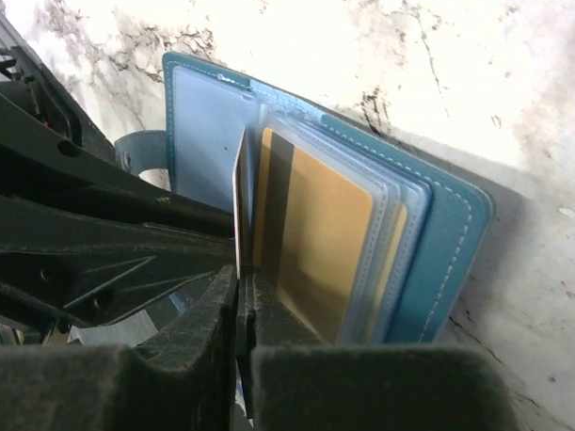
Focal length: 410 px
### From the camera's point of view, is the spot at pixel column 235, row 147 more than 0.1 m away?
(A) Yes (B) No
(A)

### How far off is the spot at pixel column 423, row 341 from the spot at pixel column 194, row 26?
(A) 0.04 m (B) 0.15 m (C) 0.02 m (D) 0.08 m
(B)

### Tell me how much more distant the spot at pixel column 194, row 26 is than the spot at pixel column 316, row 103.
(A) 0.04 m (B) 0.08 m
(A)

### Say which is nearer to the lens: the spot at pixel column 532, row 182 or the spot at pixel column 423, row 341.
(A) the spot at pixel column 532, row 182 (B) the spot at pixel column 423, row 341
(A)

